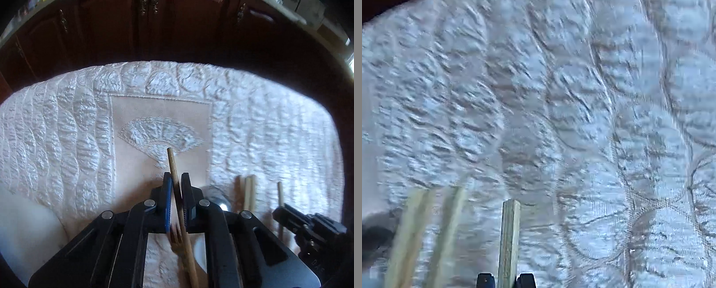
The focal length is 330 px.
Question: I need to know which is nearer the camera, the point at column 463, row 285 or the metal spoon @ column 363, row 241.
Answer: point at column 463, row 285

Question: The point at column 632, row 20 and the point at column 469, row 91: which one is nearer to the camera?
Answer: point at column 632, row 20

Question: So how far away from us is the point at column 527, row 89 in this picture? (Unit: cm) Digits only.
Answer: 16.5

Question: Depth of the point at column 472, row 110 from the viewer? (Unit: cm) Digits only.
Answer: 17.3

Question: What's the camera's distance to the point at column 565, row 257? (Unit: cm) Digits only.
Answer: 13.3

Question: How far is the point at column 613, row 160 from where the picture was taken? (Unit: cm) Digits only.
Answer: 14.6

